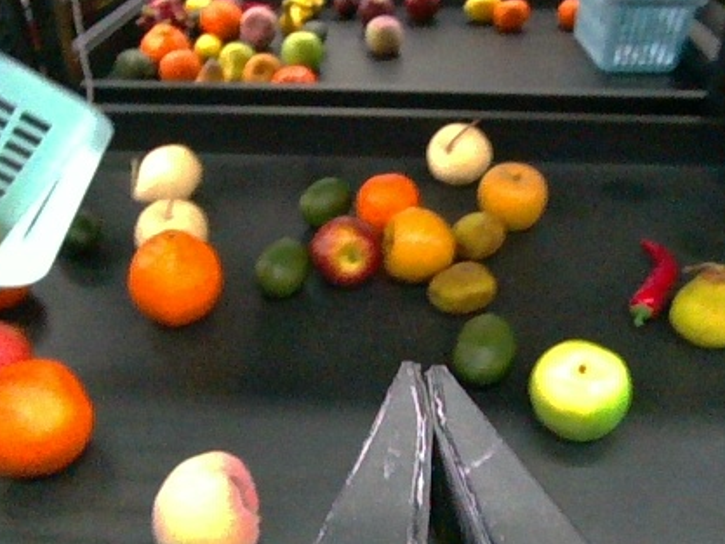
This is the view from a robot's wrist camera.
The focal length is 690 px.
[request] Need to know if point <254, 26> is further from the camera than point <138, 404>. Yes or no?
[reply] yes
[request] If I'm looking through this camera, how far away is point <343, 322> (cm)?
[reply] The scene depth at point <343, 322> is 74.4 cm.
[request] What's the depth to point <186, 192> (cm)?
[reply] From where the picture was taken, point <186, 192> is about 92.8 cm away.
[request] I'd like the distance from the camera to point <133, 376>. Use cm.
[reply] The depth of point <133, 376> is 68.1 cm.
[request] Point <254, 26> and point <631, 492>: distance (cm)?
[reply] The estimated distance from point <631, 492> to point <254, 26> is 133.0 cm.
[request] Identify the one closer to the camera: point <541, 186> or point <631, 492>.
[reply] Between point <541, 186> and point <631, 492>, the one closer to the camera is point <631, 492>.
